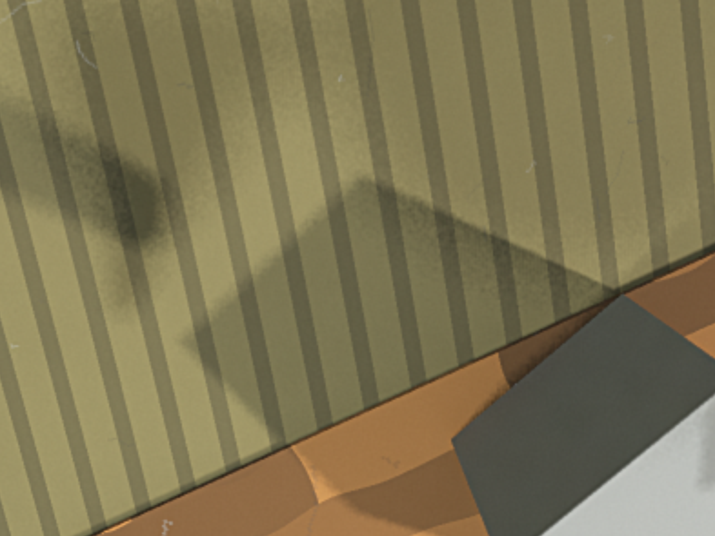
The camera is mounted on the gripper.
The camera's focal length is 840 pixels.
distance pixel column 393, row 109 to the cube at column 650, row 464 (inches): 2.6
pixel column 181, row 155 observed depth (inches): 5.3
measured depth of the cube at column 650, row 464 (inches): 4.3
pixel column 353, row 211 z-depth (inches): 5.5
